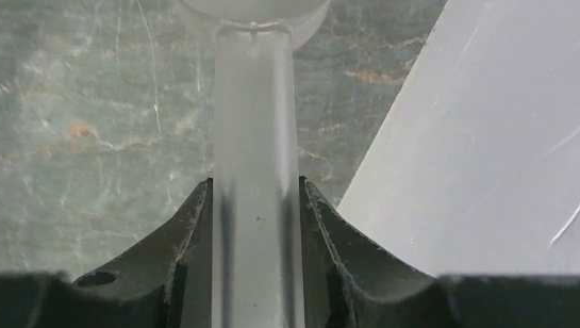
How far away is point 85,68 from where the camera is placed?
287mm

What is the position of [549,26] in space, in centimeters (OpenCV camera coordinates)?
(21.5, -11.5, 38.6)

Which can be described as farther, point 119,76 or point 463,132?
point 463,132

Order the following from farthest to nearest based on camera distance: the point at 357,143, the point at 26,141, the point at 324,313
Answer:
the point at 357,143 → the point at 26,141 → the point at 324,313

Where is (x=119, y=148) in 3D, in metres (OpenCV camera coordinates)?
(-0.123, -0.011, 0.324)

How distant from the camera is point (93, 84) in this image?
0.294m

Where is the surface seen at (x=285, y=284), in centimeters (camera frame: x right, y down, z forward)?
(-0.1, 3.2, 12.4)

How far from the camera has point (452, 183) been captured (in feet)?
1.382

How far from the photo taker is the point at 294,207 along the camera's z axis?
5.11 inches

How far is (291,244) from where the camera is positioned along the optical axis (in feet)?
0.415

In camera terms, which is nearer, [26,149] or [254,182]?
[254,182]

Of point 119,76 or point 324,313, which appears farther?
point 119,76

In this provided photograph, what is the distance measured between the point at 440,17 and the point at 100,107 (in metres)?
0.302

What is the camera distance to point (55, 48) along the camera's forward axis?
0.272m

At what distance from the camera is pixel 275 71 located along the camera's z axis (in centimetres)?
13.7

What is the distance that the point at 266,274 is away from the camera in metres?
0.123

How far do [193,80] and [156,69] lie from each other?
0.028 m

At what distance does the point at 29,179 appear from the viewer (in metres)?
0.303

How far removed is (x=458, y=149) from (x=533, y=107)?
0.236 feet

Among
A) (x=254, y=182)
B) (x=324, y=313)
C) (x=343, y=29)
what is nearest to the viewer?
(x=324, y=313)

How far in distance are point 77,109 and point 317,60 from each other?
0.187m

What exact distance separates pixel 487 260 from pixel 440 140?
118 mm

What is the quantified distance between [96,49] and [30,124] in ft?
0.212
